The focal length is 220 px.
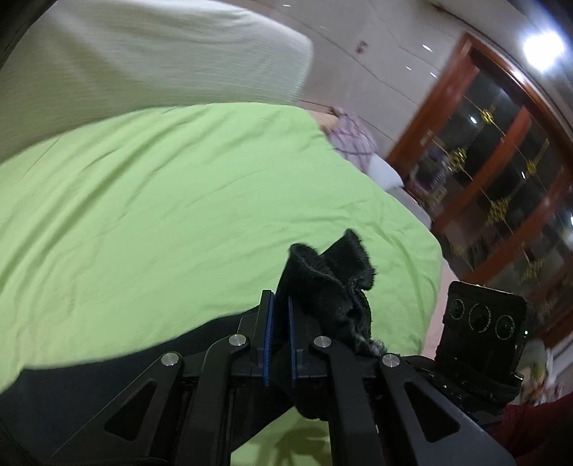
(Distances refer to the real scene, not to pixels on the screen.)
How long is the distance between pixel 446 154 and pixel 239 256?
211.2 cm

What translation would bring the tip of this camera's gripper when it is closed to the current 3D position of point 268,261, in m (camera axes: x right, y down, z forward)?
(-0.022, -0.003, 0.186)

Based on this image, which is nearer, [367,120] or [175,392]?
[175,392]

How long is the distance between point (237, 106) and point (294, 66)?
31.1 centimetres

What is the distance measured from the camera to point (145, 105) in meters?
0.357

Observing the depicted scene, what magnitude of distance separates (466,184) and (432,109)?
78.6cm

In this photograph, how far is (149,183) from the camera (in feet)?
1.001

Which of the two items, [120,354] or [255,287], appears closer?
[120,354]

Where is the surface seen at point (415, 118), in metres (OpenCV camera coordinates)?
(1.111, -1.020, 1.405)

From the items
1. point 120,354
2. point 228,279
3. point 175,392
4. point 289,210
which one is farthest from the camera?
point 289,210

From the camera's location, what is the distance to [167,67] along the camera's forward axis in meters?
0.331

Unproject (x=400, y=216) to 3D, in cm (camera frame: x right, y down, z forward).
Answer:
(31.8, -6.2, 53.6)

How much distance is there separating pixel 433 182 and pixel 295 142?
190.2 cm

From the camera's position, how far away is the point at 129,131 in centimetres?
31.7

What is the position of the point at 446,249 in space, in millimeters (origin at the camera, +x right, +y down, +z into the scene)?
(1661, 103, 1795)

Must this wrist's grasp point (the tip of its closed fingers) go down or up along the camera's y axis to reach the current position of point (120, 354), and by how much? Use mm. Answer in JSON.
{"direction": "down", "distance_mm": 93}

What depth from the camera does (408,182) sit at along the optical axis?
72.50 inches

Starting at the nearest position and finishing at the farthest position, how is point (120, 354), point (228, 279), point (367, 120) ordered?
point (120, 354) < point (228, 279) < point (367, 120)

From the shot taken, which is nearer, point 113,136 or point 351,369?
point 351,369

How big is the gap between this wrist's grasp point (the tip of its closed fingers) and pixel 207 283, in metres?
0.172

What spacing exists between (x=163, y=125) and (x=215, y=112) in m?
0.156

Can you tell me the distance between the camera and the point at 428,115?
1342 mm

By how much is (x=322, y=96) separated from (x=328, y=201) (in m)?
1.109

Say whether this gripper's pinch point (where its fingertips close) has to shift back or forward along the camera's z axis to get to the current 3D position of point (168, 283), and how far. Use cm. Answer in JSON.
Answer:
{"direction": "forward", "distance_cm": 11.4}

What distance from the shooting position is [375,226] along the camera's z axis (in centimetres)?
45.4

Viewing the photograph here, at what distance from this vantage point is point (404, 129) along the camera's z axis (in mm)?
1511

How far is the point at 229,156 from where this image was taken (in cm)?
42.2
